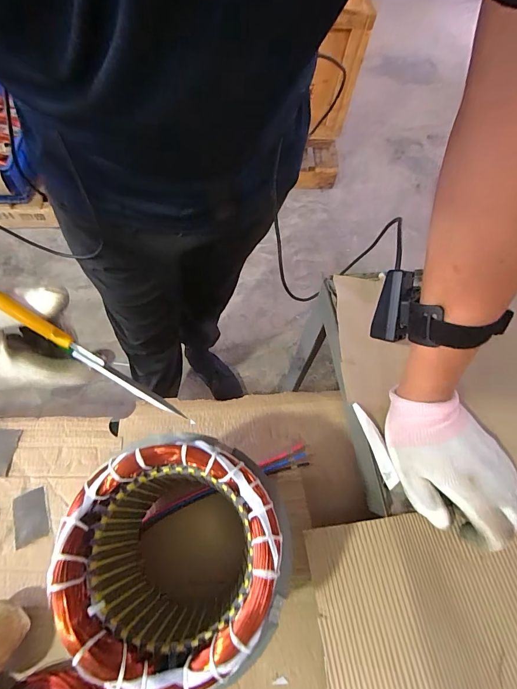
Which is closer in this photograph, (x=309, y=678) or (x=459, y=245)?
(x=459, y=245)

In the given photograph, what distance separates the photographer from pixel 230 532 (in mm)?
348

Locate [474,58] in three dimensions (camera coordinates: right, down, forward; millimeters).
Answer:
(131, -174, 231)

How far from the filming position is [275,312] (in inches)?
55.56

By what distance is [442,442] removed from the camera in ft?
1.05

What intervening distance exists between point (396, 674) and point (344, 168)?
2.03 metres

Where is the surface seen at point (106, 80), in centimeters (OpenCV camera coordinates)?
(-9.4, -16.1, 21.5)

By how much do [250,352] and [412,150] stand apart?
1543 mm

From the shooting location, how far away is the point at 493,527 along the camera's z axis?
290 millimetres

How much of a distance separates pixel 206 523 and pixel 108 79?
0.39 metres

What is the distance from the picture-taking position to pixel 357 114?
2147mm

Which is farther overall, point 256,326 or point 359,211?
point 359,211

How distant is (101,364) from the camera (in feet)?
0.76

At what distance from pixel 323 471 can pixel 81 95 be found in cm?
39.3

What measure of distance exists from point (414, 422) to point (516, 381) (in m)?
0.29

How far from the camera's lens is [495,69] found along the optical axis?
218mm

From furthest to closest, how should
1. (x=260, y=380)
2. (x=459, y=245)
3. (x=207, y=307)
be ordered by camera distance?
1. (x=260, y=380)
2. (x=207, y=307)
3. (x=459, y=245)

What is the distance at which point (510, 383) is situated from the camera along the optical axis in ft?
1.71

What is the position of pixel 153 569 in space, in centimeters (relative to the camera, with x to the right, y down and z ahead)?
(-11.0, 23.6, 33.7)

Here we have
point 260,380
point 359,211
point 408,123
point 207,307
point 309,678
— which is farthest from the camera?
point 408,123

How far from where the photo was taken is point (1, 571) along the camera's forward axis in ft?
1.01

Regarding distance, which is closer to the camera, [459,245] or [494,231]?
[494,231]
